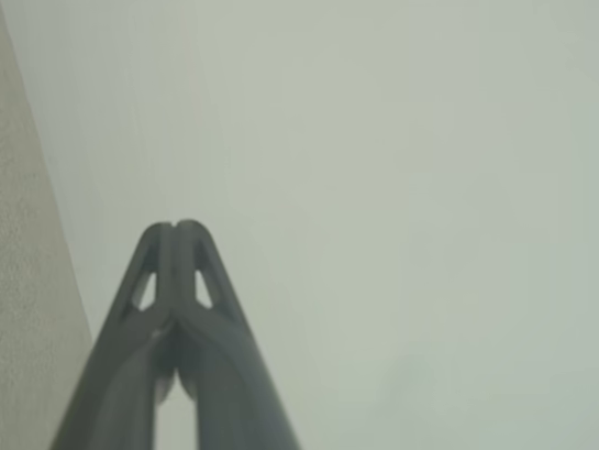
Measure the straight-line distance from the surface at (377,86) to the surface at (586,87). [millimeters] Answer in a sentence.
The Euclidean distance from the surface at (377,86) to the surface at (586,87) measures 246 millimetres.

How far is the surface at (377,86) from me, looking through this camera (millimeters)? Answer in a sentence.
From where the picture was taken, the surface at (377,86) is about 652 millimetres away.

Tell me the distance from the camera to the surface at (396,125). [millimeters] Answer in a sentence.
The estimated depth of the surface at (396,125) from the camera is 689 millimetres.

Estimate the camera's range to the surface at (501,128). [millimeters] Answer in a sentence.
The depth of the surface at (501,128) is 712 millimetres.

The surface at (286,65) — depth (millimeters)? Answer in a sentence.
The depth of the surface at (286,65) is 618 millimetres.

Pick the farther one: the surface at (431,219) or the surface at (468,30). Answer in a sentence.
Of the surface at (431,219) and the surface at (468,30), the more remote from the camera is the surface at (431,219).

